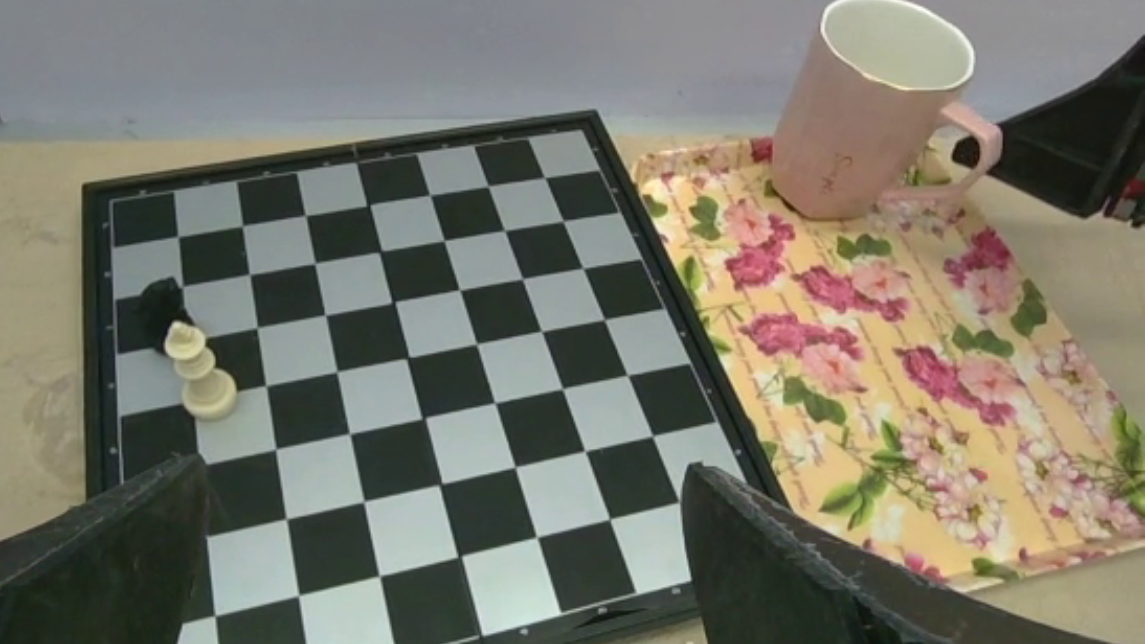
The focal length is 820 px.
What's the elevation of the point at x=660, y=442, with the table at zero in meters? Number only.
0.02
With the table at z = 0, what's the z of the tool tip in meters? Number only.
0.24
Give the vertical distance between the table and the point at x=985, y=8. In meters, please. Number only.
0.07
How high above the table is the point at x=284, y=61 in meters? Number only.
0.03
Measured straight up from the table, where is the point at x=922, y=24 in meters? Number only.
0.11
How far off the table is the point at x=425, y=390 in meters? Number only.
0.02
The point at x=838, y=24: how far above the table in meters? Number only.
0.11
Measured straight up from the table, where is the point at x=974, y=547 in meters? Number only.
0.00
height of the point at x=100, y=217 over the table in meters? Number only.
0.02
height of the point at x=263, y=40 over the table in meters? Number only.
0.04
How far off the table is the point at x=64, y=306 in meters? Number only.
0.00
